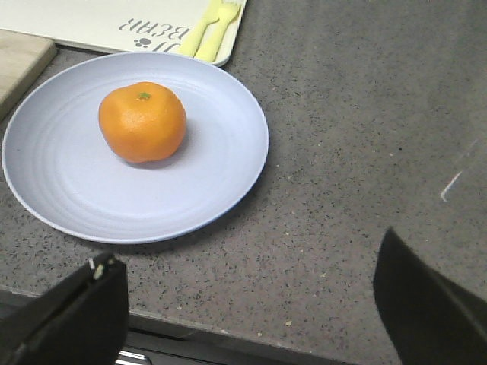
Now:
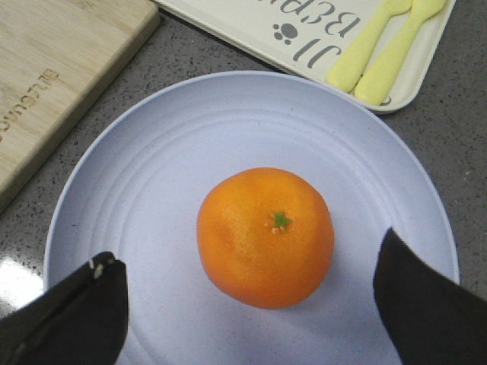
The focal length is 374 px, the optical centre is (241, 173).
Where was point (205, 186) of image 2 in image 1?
hidden
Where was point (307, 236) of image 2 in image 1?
[161, 100]
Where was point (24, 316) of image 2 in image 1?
on the gripper
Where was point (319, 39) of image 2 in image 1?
[165, 42]
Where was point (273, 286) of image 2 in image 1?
[148, 127]
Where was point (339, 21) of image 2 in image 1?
[176, 32]
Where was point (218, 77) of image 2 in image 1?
[99, 60]
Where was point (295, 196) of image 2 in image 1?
[152, 86]
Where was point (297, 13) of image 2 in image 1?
[148, 32]
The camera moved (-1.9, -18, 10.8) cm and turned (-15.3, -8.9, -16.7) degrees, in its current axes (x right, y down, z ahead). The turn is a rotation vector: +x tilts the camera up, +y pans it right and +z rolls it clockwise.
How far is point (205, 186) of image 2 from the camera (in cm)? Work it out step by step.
Match in image 1: hidden, so can't triangulate
Estimated depth: about 24.5 cm
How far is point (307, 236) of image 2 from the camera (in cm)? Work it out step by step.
Match in image 1: (161, 100)
Lens distortion: small
Corrected for the turn = (161, 100) rotated by (15.3, 8.9, 16.7) degrees = (256, -22)
Parallax in y = -22 - 236 = -258 px
Pixels from centre = -22 - 173 = -195 px
Depth = (focal length * move down - pixels from centre * move ahead) / parallax = (374 * (-18) - (-195) * 10.8) / (-258) = (-6732 - (-2106)) / (-258) = -4626 / (-258) = 17.9 cm
